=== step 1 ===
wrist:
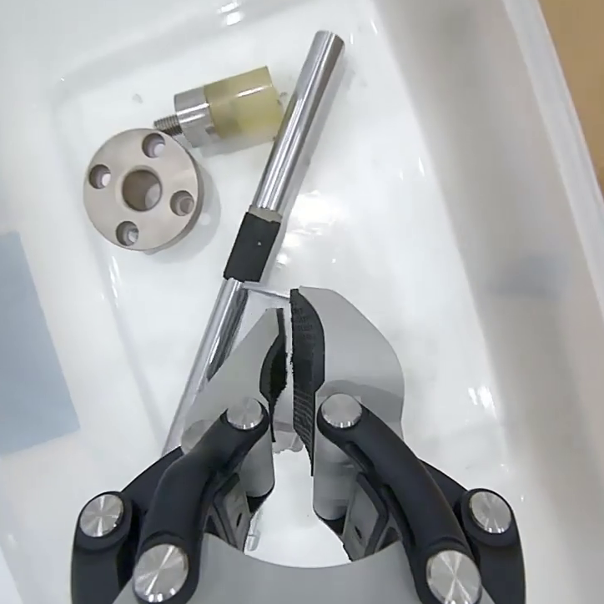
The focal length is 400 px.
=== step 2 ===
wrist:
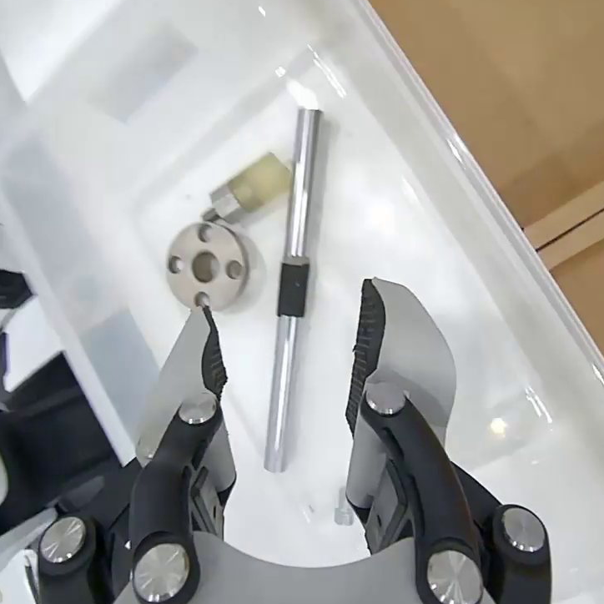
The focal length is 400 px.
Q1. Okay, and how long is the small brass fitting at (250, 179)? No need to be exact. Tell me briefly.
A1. About 6 cm.

